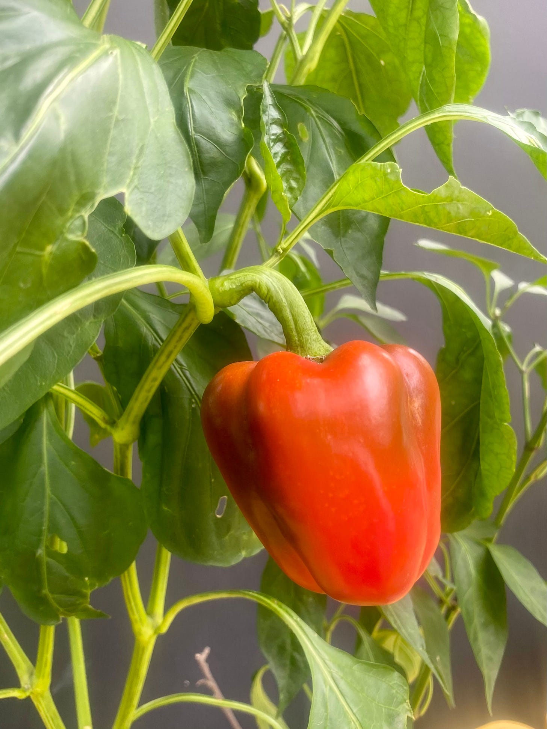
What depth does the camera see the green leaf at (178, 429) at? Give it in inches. 11.4
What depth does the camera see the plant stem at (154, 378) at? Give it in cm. 25.9
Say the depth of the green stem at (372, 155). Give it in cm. 24.4
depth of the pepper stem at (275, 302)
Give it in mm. 245
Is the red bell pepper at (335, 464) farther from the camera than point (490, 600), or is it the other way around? point (490, 600)
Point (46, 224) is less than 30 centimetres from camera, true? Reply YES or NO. YES
